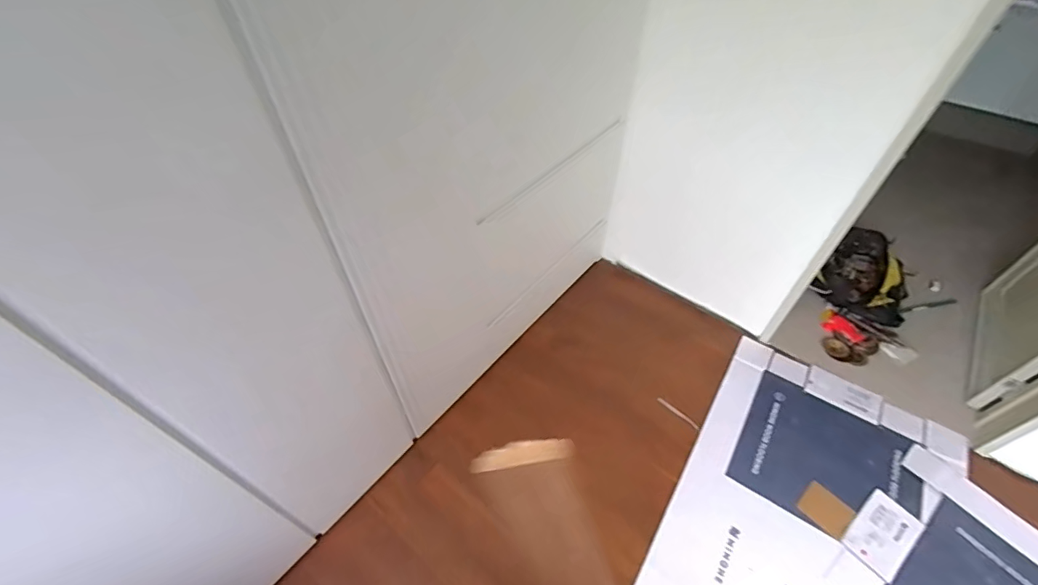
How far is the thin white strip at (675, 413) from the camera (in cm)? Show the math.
Opposite edges: (656, 398), (699, 429)
True size ≈ 20.2 cm
Size in pixels = √((699 − 656)² + (429 − 398)²) = 53 px
Focal length ≈ 440 px
Distance = focal length × true size / size in pixels = 440 × 20.2 / 53 = 167.7 cm
